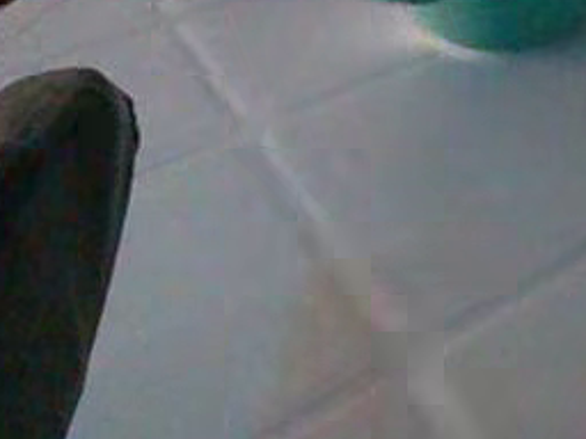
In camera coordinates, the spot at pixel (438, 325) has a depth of 0.195 m.
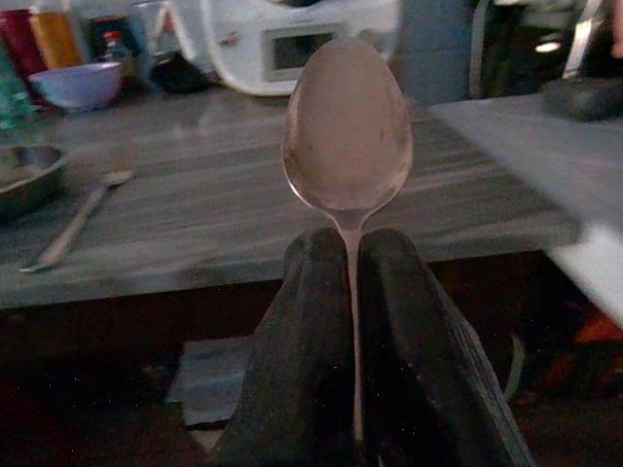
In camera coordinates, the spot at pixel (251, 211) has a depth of 0.292 m.
